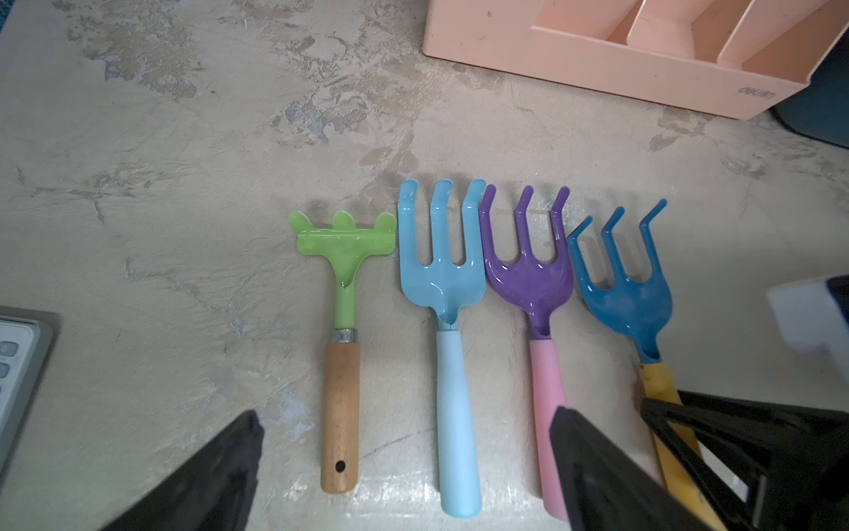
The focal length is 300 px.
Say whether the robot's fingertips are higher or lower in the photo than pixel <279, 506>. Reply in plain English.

The robot's fingertips are higher in the photo.

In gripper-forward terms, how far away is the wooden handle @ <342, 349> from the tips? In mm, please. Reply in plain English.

Estimated 83 millimeters.

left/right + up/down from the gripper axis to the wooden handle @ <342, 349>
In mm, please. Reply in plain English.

It's 44 millimeters to the left and 47 millimeters down in the gripper's frame.

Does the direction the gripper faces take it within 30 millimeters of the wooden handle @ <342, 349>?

No

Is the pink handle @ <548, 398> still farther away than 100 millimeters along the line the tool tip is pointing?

No

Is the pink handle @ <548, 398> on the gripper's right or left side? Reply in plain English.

Right, judging by the image.

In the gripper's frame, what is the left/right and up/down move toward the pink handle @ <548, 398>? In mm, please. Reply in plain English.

The alignment correction needed for the pink handle @ <548, 398> in the gripper's frame is 92 millimeters to the right and 81 millimeters down.

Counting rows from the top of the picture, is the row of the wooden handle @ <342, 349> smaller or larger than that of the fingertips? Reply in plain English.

The row number is smaller for the wooden handle @ <342, 349>.

